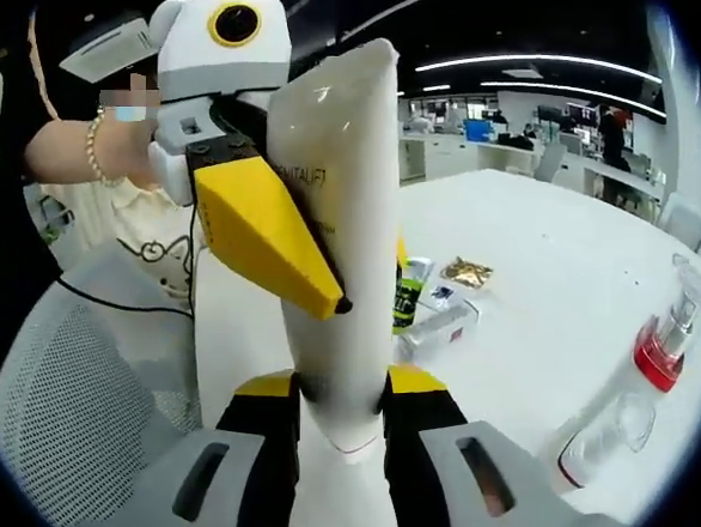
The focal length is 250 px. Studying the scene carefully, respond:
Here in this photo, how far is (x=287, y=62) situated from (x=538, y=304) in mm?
354

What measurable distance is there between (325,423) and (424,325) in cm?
15.7

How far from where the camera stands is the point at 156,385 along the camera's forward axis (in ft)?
0.619

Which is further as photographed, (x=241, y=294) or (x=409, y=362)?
(x=241, y=294)

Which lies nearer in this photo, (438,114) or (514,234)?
(514,234)

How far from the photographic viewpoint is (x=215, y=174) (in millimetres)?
55

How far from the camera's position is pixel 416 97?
173.95 inches

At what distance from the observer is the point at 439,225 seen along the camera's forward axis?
0.490 meters

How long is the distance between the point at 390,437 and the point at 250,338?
25.4 centimetres

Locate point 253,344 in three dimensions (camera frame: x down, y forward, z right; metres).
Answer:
(0.094, 0.268, -0.112)

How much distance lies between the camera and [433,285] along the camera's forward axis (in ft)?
1.057

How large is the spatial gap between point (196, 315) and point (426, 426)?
0.365 meters

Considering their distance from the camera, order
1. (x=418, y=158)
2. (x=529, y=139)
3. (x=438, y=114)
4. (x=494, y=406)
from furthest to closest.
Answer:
(x=438, y=114) → (x=418, y=158) → (x=529, y=139) → (x=494, y=406)

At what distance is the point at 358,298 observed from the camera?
61mm

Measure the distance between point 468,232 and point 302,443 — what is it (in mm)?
438

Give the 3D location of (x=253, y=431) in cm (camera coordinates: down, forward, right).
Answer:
(5.1, 6.1, -2.9)

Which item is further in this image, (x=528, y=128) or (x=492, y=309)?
(x=528, y=128)

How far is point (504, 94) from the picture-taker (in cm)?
371.7

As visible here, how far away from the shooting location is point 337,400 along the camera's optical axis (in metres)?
0.083

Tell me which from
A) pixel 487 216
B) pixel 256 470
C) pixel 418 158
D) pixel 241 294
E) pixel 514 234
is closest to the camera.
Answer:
pixel 256 470

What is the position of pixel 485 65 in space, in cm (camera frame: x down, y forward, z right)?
(-414.2, 353.4, 290.2)

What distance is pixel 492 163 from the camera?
2.246 metres

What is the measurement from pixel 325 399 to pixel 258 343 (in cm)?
21.2
